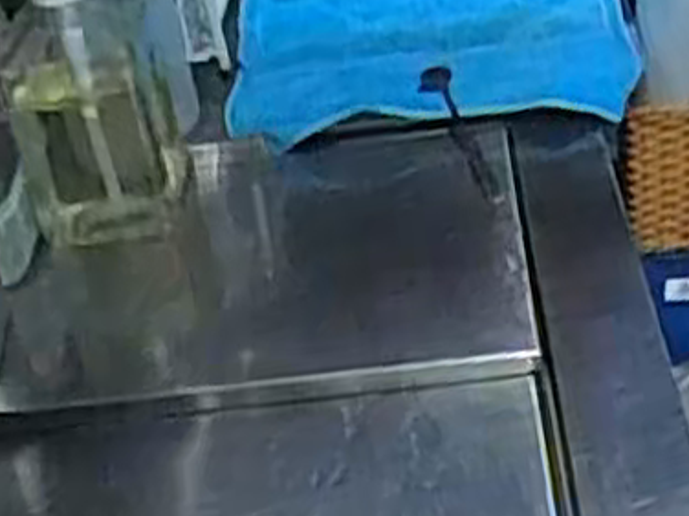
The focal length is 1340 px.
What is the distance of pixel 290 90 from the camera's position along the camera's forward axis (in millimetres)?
1146

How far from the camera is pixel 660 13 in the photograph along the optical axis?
117.1cm

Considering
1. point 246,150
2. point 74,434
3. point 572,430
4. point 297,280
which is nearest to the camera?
point 572,430

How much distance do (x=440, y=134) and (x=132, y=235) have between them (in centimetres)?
25.8

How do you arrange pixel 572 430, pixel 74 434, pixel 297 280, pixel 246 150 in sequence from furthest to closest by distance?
pixel 246 150, pixel 297 280, pixel 74 434, pixel 572 430

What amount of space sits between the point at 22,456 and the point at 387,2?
23.23 inches

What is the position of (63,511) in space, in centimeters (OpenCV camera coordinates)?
(-16.8, 15.3, 83.4)

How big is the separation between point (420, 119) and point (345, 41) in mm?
153

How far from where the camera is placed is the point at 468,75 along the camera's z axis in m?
1.13

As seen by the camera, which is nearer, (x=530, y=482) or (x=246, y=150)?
(x=530, y=482)

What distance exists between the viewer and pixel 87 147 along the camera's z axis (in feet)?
3.39

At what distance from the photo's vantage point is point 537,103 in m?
1.12

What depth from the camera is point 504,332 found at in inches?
34.22

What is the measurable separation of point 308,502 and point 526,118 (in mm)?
450

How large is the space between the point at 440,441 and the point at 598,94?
0.43m

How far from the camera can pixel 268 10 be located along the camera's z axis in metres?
1.25

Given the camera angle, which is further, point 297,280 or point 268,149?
point 268,149

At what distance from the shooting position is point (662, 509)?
701 mm

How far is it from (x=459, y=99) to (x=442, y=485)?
1.370 feet

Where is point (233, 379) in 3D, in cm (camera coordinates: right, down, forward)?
(-7.1, 7.9, 88.5)

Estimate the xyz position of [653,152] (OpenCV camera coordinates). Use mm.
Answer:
(262, -90, 1121)

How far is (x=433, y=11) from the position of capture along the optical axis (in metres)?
1.25
